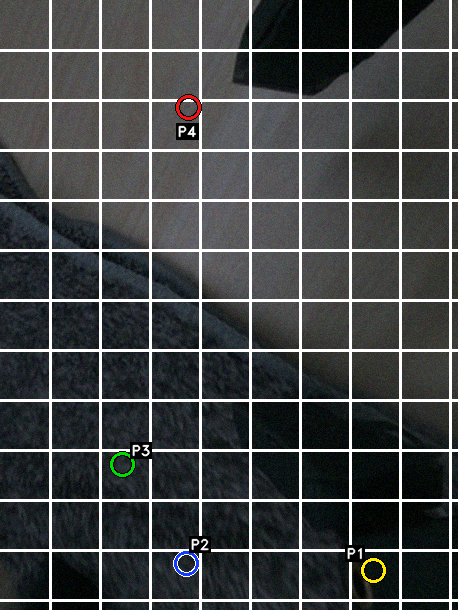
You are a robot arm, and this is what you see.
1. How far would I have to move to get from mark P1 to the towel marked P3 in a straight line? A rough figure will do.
10 cm
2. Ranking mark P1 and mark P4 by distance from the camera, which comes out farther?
mark P4
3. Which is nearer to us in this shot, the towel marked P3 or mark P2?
mark P2
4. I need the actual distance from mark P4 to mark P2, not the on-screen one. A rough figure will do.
14 cm
